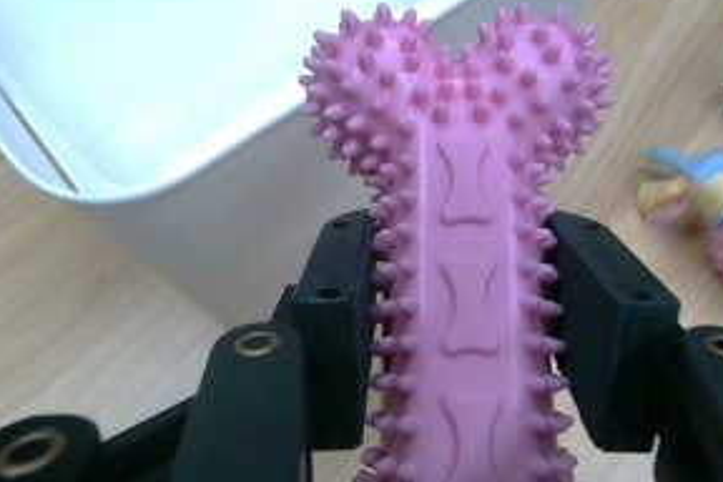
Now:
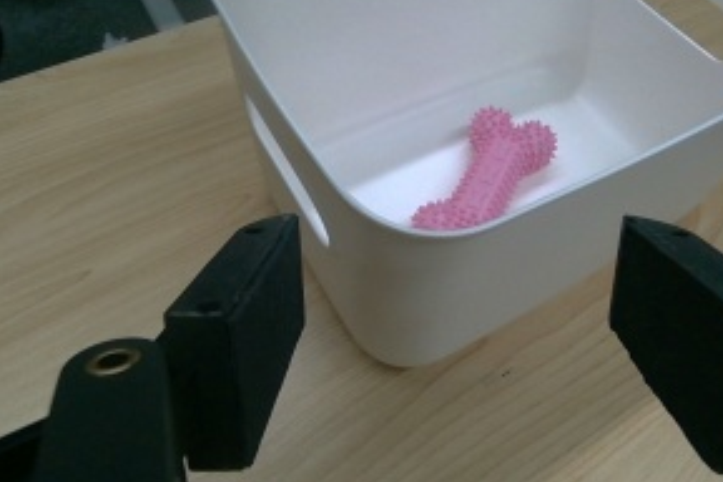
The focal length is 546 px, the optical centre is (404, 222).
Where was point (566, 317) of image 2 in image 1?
hidden
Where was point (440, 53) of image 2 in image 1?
out of view
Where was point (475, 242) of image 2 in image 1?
[186, 196]
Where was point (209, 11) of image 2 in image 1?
out of view
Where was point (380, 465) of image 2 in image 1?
hidden
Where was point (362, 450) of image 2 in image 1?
hidden
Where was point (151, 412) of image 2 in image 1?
on the gripper
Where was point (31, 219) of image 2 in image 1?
out of view
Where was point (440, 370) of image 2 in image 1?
hidden
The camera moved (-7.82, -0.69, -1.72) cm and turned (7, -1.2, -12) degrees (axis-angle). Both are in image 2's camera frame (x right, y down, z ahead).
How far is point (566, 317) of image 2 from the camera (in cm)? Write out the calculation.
Match in image 1: hidden, so can't triangulate
Depth by eye ~ 31.4 cm
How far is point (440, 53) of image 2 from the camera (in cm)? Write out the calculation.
Match in image 1: out of view, so can't triangulate
Depth by eye ~ 35.8 cm
